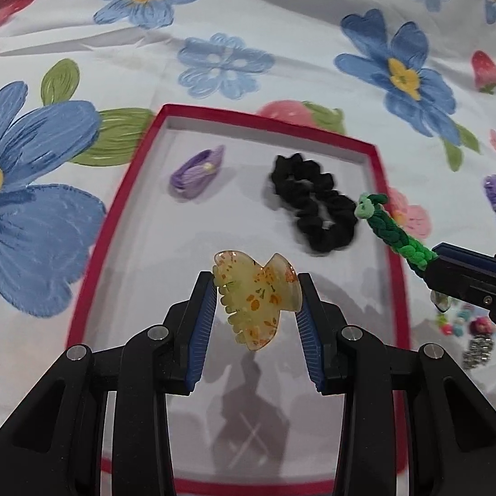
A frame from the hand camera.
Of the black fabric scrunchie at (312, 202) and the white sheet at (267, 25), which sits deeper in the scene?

the white sheet

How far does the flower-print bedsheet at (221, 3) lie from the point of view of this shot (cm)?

29.5 cm

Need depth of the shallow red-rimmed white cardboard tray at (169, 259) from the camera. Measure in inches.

7.2 in

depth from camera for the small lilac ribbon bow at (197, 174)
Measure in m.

0.205 m

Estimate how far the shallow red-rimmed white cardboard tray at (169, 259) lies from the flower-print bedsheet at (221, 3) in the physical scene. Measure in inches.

12.9 in

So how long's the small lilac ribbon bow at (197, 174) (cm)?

5.4 cm

